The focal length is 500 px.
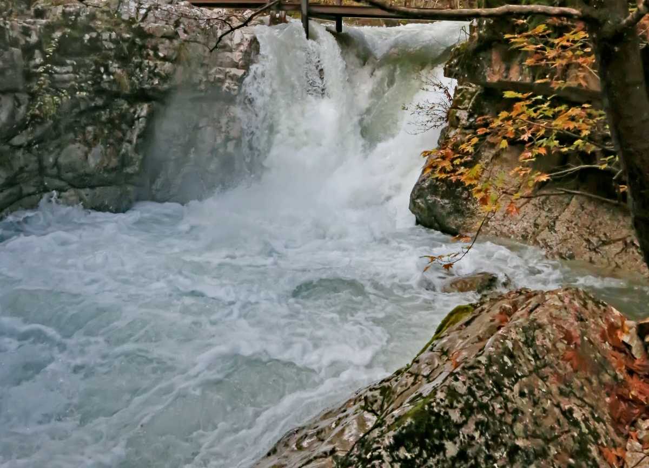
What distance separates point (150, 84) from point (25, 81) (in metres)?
1.91

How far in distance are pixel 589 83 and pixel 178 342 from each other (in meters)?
5.52

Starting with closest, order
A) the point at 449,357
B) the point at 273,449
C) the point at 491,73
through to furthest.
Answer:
the point at 449,357 → the point at 273,449 → the point at 491,73

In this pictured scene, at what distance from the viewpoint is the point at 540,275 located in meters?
6.47

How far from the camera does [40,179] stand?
8000mm

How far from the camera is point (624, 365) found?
239 centimetres

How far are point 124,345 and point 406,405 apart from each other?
12.1 feet

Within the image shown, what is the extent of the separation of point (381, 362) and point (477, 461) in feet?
9.21

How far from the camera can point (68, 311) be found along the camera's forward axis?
18.1 ft

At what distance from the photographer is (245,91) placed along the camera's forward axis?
9.88 m

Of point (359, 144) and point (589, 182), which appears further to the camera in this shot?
point (359, 144)

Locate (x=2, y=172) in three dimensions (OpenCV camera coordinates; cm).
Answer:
(-489, -93, 756)

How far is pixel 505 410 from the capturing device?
1979mm

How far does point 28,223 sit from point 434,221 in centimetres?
645

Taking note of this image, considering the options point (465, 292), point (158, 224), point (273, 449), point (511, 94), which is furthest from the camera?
point (158, 224)

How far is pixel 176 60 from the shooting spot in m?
8.92

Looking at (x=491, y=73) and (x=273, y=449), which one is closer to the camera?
(x=273, y=449)

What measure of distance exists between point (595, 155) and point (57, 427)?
6.93 metres

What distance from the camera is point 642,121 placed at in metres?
1.75

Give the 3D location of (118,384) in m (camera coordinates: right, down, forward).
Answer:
(-1.80, 1.32, 4.35)

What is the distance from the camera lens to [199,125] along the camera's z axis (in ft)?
31.3

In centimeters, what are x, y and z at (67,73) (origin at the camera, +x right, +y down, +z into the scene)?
(-416, -259, 805)
